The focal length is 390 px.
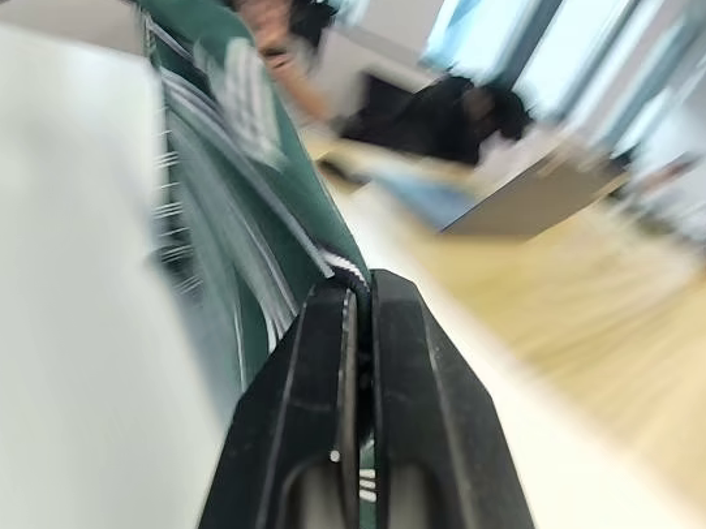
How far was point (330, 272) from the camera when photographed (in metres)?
0.09

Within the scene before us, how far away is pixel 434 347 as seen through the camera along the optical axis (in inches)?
2.64

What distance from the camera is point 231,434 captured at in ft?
0.20

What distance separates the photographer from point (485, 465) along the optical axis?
0.06 m

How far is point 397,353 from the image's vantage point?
2.59 inches

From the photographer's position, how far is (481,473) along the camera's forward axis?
0.05m

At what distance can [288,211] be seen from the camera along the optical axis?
107 millimetres

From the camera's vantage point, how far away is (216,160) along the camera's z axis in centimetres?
14.1

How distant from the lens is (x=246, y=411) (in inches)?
2.49
